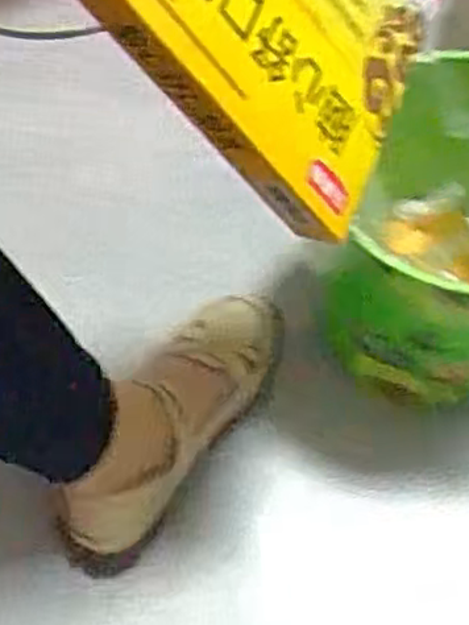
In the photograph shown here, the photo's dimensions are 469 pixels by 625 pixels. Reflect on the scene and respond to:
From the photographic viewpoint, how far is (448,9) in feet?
2.705

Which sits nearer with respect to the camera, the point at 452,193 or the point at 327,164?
the point at 327,164

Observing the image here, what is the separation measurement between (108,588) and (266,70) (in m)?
0.451

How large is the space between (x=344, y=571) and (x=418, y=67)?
1.273ft

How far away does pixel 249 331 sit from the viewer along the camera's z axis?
2.365 feet

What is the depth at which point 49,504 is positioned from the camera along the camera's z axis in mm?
674

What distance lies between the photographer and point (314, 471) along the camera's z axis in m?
0.719

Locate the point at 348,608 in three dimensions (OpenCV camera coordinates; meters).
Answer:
(0.080, 0.213, 0.685)

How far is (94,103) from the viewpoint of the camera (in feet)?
2.866

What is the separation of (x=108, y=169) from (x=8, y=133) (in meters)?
0.123

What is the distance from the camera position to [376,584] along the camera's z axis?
2.275 ft

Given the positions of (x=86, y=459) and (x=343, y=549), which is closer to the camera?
(x=86, y=459)

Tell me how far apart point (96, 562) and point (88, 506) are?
0.059 m

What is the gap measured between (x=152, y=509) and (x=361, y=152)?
34.1 cm

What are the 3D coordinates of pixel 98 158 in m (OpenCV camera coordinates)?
(-0.147, -0.166, 0.894)

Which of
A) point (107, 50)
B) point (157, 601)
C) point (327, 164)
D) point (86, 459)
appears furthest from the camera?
point (107, 50)

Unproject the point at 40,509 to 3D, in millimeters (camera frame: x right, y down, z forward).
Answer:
(-151, 149, 672)

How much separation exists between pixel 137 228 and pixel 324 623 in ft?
1.409

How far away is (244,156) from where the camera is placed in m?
0.387

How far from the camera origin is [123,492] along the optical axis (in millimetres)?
646

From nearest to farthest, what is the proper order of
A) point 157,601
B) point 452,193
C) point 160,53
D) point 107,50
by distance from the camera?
point 160,53 → point 157,601 → point 452,193 → point 107,50

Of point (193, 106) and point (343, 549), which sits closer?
point (193, 106)

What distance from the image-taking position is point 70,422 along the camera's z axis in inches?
22.96
